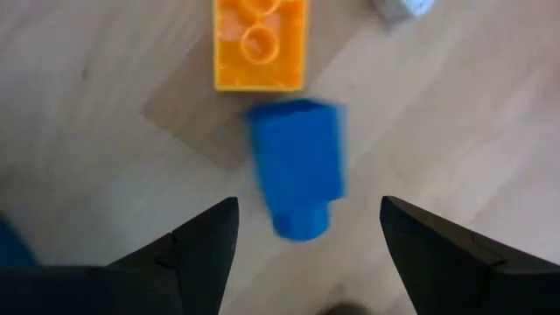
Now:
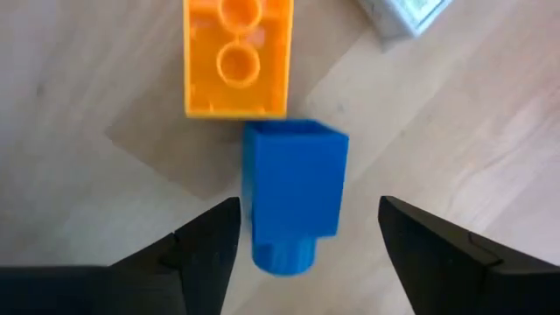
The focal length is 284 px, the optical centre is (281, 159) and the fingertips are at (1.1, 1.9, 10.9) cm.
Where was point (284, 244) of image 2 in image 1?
[296, 212]
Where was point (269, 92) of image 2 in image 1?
[287, 69]
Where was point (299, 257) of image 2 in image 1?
[313, 223]
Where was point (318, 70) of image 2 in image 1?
[328, 53]
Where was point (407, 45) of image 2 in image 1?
[409, 26]
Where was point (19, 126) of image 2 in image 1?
[66, 106]
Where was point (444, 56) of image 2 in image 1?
[444, 36]
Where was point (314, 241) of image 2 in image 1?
[325, 206]
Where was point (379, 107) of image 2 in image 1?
[384, 85]
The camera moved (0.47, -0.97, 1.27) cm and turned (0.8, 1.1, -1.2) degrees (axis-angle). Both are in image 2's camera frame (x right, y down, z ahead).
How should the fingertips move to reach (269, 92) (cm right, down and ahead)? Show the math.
In image 1: (287, 69)
Lens distortion: small
With the camera's turn undone = (287, 69) rotated by (-0.8, -1.1, 1.2) degrees = (283, 73)
Shift in y = 73 − 92 = -19 px
Pixels from centre = 73 − 159 = -86 px
Depth = (focal length × move down − pixels from centre × move ahead) ÷ shift = (284 × (-0.97) − (-86) × 1.27) ÷ (-19) = (-275.48 − (-109.22)) ÷ (-19) = -166.26 ÷ (-19) = 8.8 cm
Right of the camera = (x − centre x) × depth ÷ focal length = (269 − 281) × 8.8 ÷ 284 = -0.4 cm
Down from the camera = (y − centre y) × depth ÷ focal length = (92 − 159) × 8.8 ÷ 284 = -2.1 cm
From the fingertips = (right, down, depth) − fingertips = (-0.4, -2.1, 8.8) − (1.1, 1.9, 10.9) = (-1.5, -4.0, -2.1) cm
Is that point where the fingertips would close? no
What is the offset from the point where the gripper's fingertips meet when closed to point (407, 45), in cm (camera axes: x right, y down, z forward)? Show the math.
In image 1: (409, 26)
Lens distortion: small
With the camera's turn undone = (409, 26) rotated by (-0.8, -1.1, 1.2) degrees = (404, 35)
Shift in y = 35 − 45 = -10 px
Pixels from centre = 35 − 159 = -124 px
Depth = (focal length × move down − pixels from centre × move ahead) ÷ shift = (284 × (-0.97) − (-124) × 1.27) ÷ (-10) = (-275.48 − (-157.48)) ÷ (-10) = -118 ÷ (-10) = 11.8 cm
Right of the camera = (x − centre x) × depth ÷ focal length = (407 − 281) × 11.8 ÷ 284 = 5.2 cm
Down from the camera = (y − centre y) × depth ÷ focal length = (45 − 159) × 11.8 ÷ 284 = -4.7 cm
From the fingertips = (right, down, depth) − fingertips = (5.2, -4.7, 11.8) − (1.1, 1.9, 10.9) = (4.1, -6.6, 0.9) cm
Is that point where the fingertips would close? no
